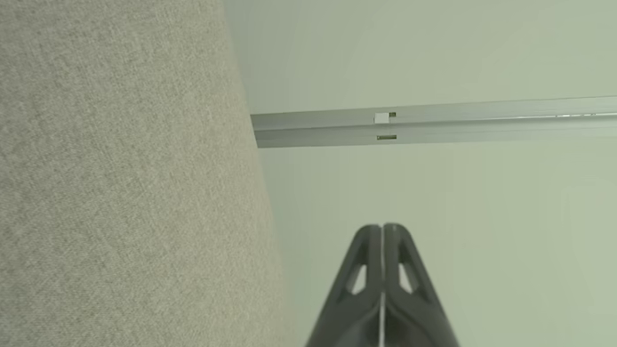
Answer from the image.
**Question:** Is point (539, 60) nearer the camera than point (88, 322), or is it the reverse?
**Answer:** Closer: point (88, 322)

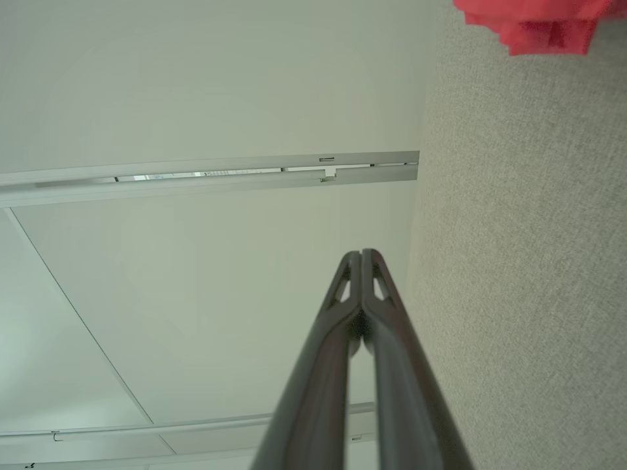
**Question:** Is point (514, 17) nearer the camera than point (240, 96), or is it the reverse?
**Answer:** Closer: point (514, 17)

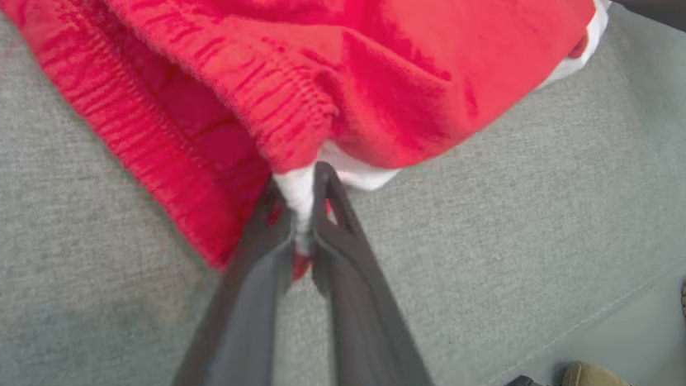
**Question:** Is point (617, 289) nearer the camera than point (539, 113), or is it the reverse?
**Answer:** Closer: point (539, 113)

